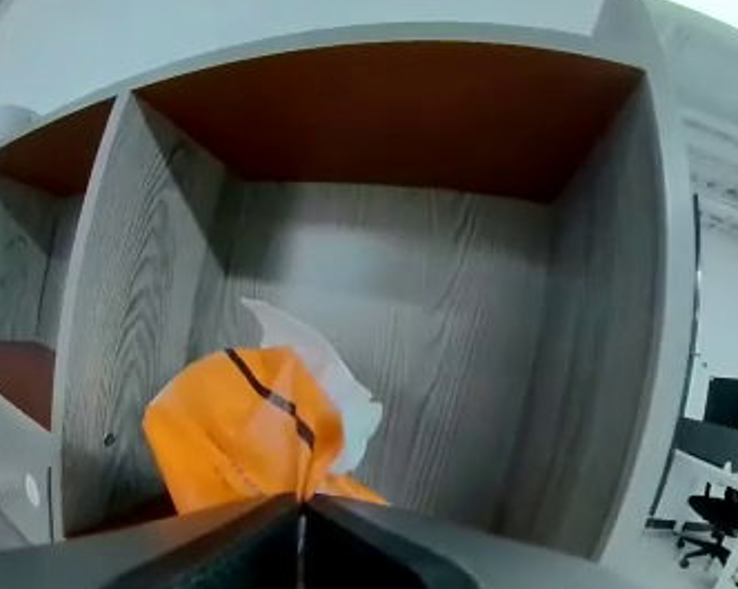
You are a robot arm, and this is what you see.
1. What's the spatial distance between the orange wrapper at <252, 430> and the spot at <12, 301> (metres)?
The spot at <12, 301> lies at a distance from the orange wrapper at <252, 430> of about 0.417 m.
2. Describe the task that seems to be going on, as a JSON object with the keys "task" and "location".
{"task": "picking up or placing an item", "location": "shelf compartment"}
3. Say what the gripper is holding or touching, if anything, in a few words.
an orange wrapper or pouch with a dark stripe
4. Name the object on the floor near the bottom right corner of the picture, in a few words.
a black office chair
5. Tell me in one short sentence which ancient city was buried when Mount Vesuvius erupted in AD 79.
The Roman city of Pompeii was buried by the eruption.
